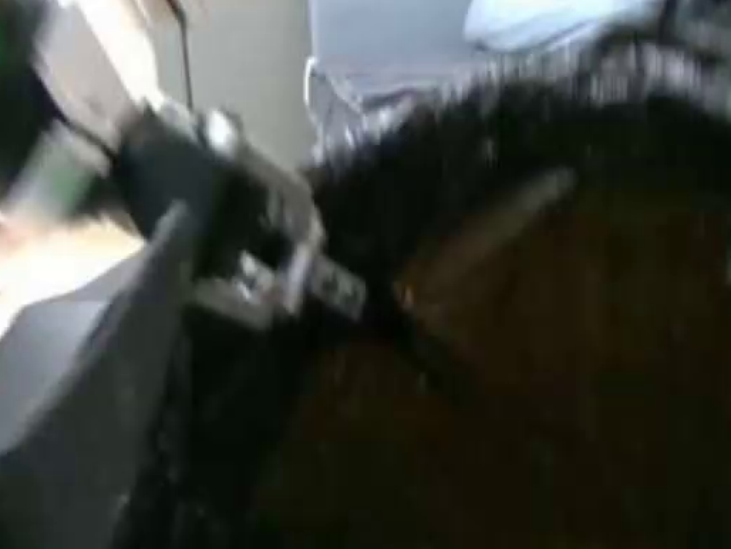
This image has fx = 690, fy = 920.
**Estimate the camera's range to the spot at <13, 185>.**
Approx. 196 millimetres.

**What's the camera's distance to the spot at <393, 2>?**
Approx. 1618 millimetres.

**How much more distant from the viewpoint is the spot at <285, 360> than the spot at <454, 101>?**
Approx. 42 millimetres.

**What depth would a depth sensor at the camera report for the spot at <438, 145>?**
Approx. 220 millimetres.

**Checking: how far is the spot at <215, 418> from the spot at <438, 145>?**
Approx. 107 millimetres.

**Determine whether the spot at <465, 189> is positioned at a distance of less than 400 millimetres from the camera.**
Yes.

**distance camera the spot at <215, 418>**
Approx. 251 millimetres.

